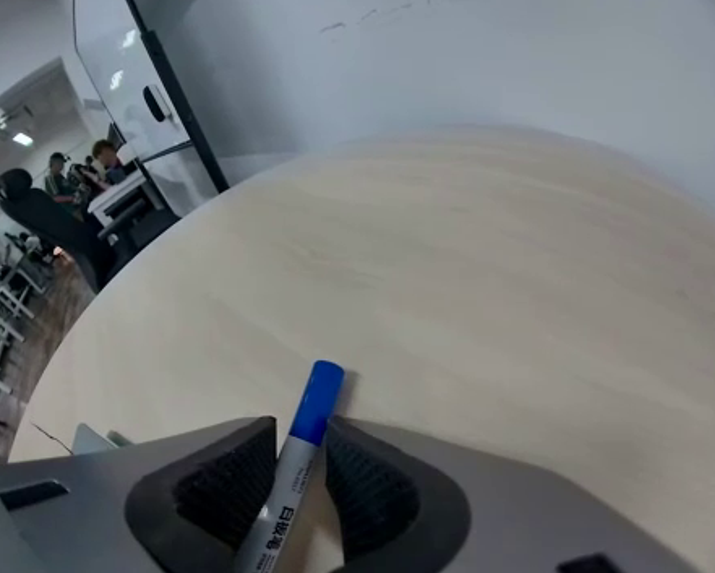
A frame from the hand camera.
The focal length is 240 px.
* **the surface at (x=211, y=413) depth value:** 11.8 centimeters
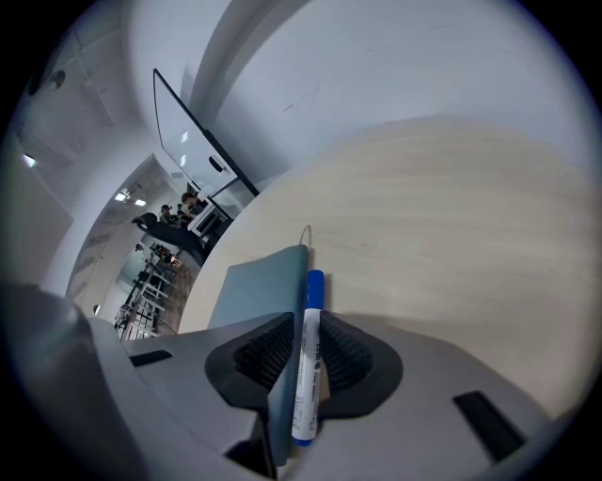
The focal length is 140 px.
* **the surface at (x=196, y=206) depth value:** 229.0 centimeters
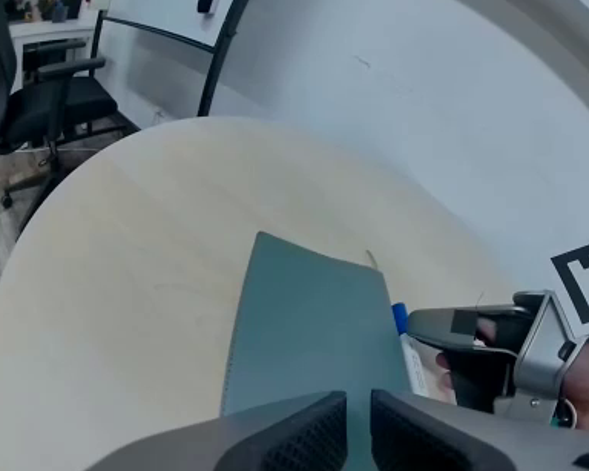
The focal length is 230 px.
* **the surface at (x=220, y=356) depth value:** 15.9 centimeters
